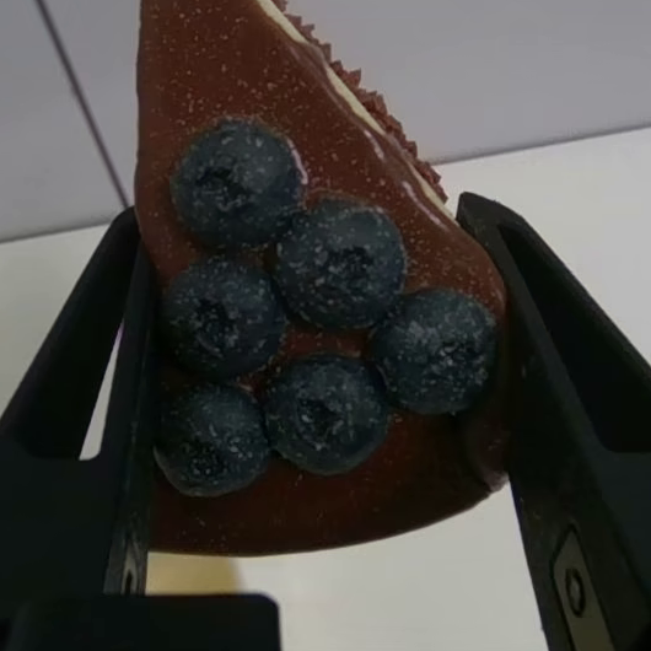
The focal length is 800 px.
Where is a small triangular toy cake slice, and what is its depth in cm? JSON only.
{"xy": [297, 307], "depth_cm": 10.8}
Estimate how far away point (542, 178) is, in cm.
43.9
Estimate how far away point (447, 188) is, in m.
0.441
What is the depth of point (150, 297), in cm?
11.5
